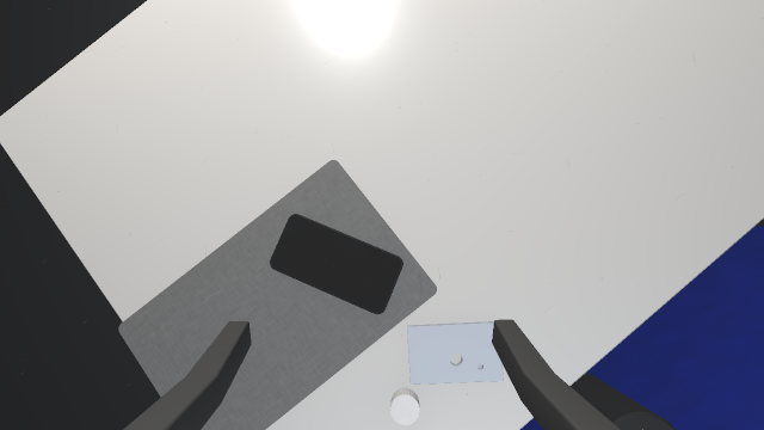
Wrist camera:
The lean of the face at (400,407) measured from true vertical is 90°.
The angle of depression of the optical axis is 82°.
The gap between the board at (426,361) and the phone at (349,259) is 3.3 cm.
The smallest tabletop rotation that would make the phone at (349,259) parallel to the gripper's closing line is 23°.
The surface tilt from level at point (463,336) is 0°.
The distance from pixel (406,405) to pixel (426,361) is 5.4 cm.
